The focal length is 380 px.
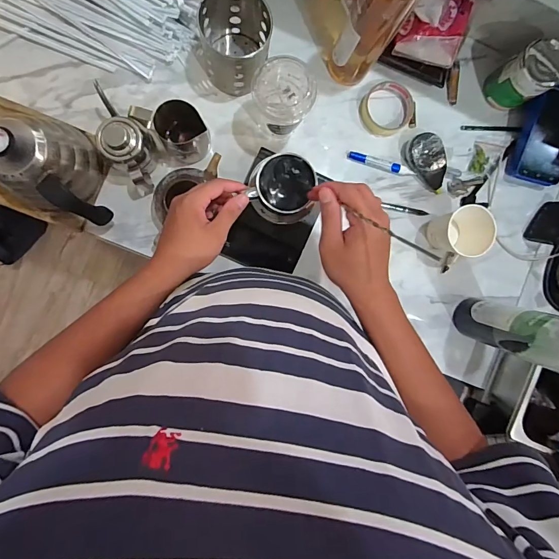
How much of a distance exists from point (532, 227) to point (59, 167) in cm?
75.8

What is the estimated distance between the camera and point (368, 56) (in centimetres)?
54.3

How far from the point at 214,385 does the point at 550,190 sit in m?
0.697

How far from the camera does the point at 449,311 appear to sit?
0.663m

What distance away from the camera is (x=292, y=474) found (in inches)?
8.51

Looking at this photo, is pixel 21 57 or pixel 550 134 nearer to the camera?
pixel 21 57

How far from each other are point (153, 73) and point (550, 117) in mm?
693

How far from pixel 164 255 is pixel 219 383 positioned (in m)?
0.213

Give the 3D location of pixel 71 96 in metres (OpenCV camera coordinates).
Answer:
(-0.334, -0.294, 0.576)

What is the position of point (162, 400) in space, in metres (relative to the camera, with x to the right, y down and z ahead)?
(-0.072, 0.074, 0.240)

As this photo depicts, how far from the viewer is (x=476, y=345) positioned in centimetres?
67.0

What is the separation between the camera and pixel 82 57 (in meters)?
0.562

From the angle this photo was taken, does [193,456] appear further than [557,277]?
No

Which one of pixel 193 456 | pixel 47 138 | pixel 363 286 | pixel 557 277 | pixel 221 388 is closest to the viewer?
pixel 193 456

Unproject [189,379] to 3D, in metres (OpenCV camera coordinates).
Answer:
(-0.061, 0.066, 0.259)

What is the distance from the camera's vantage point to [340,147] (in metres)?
0.628

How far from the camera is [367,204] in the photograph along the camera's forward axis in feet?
1.274

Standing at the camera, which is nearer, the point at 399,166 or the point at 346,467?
the point at 346,467

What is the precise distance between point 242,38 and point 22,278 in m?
1.272

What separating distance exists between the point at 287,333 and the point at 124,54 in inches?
20.82

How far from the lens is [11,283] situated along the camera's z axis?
1.388 meters

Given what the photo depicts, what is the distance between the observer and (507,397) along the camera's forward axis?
0.647m

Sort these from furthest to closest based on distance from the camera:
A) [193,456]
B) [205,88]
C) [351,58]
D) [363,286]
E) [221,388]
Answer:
[205,88], [351,58], [363,286], [221,388], [193,456]
